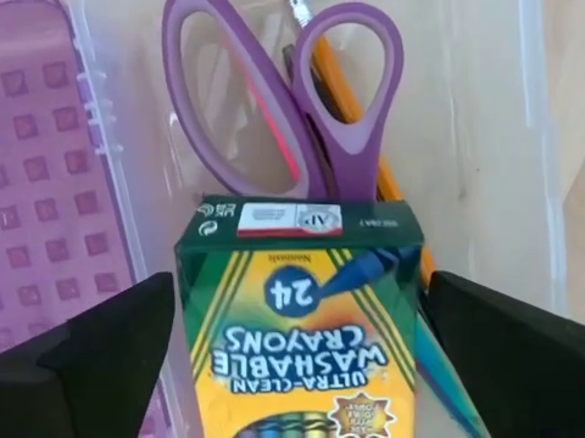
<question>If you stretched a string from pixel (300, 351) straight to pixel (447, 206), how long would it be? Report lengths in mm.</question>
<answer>85</answer>
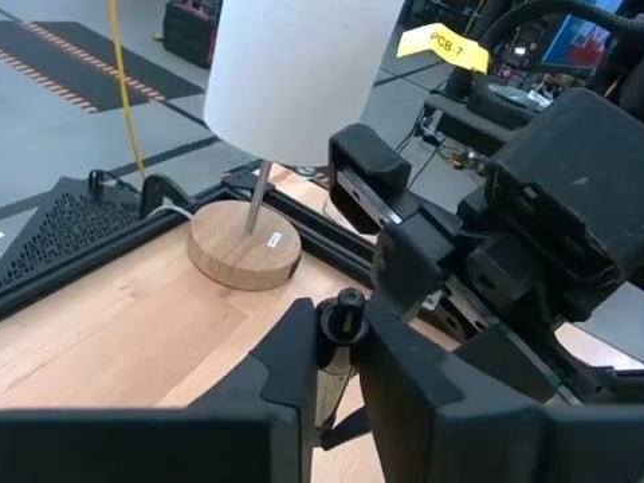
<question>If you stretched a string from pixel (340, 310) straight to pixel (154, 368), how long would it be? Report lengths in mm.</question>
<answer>341</answer>
